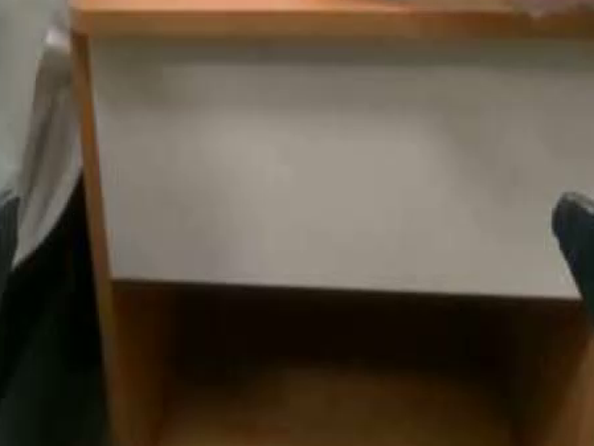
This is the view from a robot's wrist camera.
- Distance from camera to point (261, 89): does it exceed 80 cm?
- no
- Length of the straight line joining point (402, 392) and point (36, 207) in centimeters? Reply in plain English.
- 42.1 cm
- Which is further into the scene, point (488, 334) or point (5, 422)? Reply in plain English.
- Point (488, 334) is deeper.
